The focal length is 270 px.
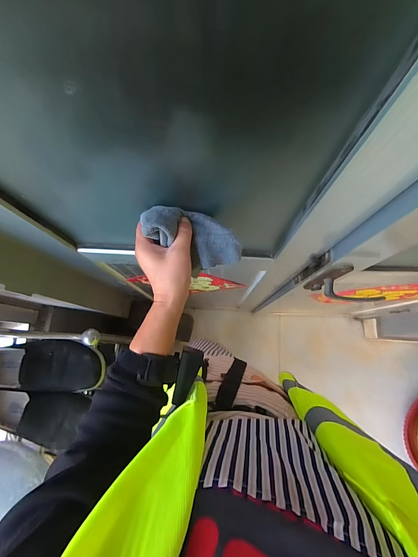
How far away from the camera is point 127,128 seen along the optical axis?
511 mm

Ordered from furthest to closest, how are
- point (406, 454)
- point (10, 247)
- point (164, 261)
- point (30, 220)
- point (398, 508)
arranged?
1. point (406, 454)
2. point (10, 247)
3. point (30, 220)
4. point (164, 261)
5. point (398, 508)

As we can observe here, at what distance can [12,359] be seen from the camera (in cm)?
56.5

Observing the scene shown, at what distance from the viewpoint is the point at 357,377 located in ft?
3.809

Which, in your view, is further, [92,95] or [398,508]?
[92,95]

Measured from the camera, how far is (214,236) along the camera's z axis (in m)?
0.349

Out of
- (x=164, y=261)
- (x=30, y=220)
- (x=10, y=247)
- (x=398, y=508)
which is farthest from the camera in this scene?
(x=10, y=247)

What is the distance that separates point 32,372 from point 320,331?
107.3 centimetres

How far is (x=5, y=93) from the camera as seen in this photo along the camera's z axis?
13.08 inches

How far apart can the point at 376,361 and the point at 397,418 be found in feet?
0.769

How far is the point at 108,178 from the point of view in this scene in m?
0.506

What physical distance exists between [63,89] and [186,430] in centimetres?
49.3

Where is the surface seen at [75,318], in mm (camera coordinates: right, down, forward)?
(-417, 126, 851)

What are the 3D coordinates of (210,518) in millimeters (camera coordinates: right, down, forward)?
(1, 147, 166)

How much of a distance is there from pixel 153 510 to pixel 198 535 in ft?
0.107

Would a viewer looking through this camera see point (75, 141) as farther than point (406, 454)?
No

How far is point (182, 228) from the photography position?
1.099 ft

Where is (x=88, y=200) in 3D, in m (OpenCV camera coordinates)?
(-0.212, -0.138, 0.477)

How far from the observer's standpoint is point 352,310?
1.201 metres

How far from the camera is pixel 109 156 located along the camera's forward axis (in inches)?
19.76

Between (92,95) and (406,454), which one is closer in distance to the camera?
(92,95)

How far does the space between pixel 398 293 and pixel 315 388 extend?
0.608m

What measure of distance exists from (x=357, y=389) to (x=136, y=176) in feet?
3.905
